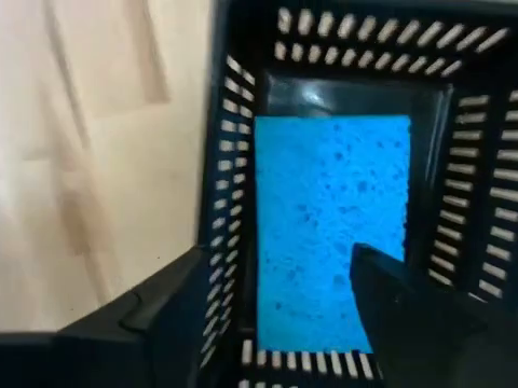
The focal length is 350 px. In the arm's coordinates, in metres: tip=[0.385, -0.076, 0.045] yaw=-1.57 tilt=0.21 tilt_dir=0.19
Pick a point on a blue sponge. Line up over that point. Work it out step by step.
Blue sponge: at (334, 225)
Spot straight below the gripper: (277, 229)
Offset right in the image ≈ 0.024 m
Offset up in the image ≈ 0.001 m
Image right, in the arm's axes = (cos(yaw), sin(yaw)) = (cos(-1.57), sin(-1.57)) = (0.001, -1.000)
Image up, in the arm's axes = (-sin(yaw), cos(yaw)) = (1.000, 0.001)
Move = offset right × image right + offset up × image up = 0.024 × (0.001, -1.000) + 0.001 × (1.000, 0.001) = (0.001, -0.024) m
Goal = tip + move = (0.385, -0.076) + (0.001, -0.024) = (0.386, -0.100) m
Distance to move = √(0.001² + (-0.024)²) = 0.024 m
Lined up before moving (within 0.02 m)? 0.024 ≥ 0.02, so no
